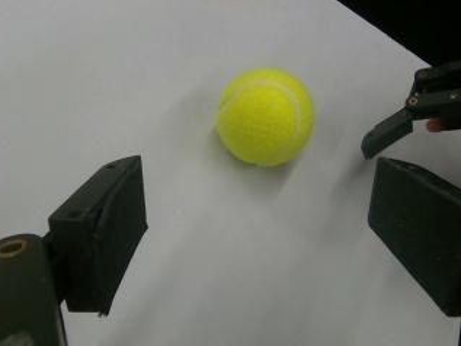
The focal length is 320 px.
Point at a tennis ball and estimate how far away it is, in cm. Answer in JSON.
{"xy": [265, 117], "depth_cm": 19.2}
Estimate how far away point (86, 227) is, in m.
0.07
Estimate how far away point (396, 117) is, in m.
0.22
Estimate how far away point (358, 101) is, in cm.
31.0
